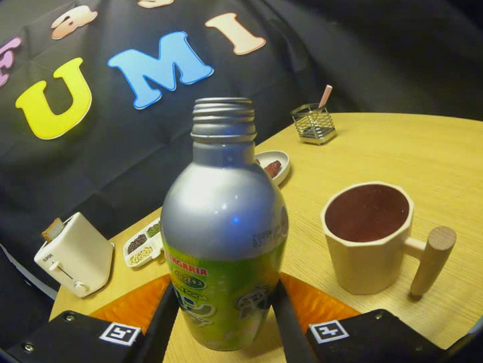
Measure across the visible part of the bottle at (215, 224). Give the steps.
Actual size ≈ 5.8 cm
Edge pixels: (162, 236), (286, 209)
Apparent size = √((286 - 162)² + (236 - 209)²) = 127 px
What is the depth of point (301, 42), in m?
0.742
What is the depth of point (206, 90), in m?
0.733
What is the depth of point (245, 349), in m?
0.182
